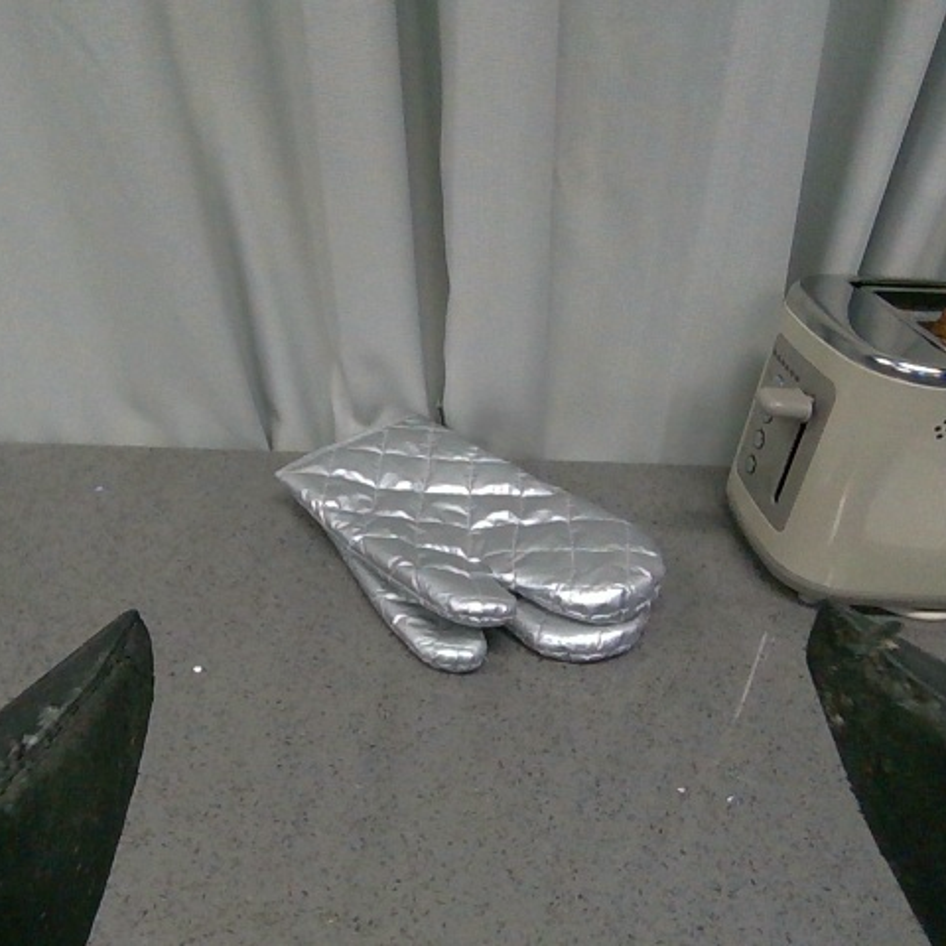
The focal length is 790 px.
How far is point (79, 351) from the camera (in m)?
0.661
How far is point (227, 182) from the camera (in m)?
0.587
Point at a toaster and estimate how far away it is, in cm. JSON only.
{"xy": [878, 483], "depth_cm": 47.0}
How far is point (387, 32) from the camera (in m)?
0.513
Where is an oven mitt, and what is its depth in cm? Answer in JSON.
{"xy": [452, 527], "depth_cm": 55.9}
